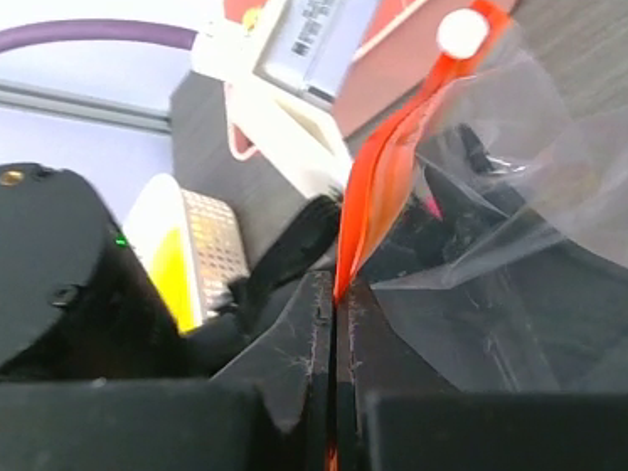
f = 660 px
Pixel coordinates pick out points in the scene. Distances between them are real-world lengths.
Between the spot at pixel <351, 145> and the spot at pixel <5, 253>, how far is it? Roughly is fine. Tell me briefly. Answer: Around 50 centimetres, point to point.
How much is the distance from the spot at pixel <110, 266> to the spot at pixel <118, 128>? Roughly is fine. Tell me briefly. Answer: roughly 96 centimetres
I'm trying to figure out how much farther back the spot at pixel <118, 128> is than the spot at pixel <76, 372>. Any idea? Roughly is fine. Tell me briefly. Answer: Just about 91 centimetres.
Tell me if the spot at pixel <351, 145> is nearer to the camera than 30 centimetres. Answer: no
How far is the spot at pixel <140, 14> to the spot at pixel <76, 372>? Roughly is fine. Tell me briefly. Answer: About 79 centimetres, straight-line.
Give me the depth of the spot at pixel <110, 266>. Roughly is fine. Tell me briefly. Answer: The depth is 13 centimetres.
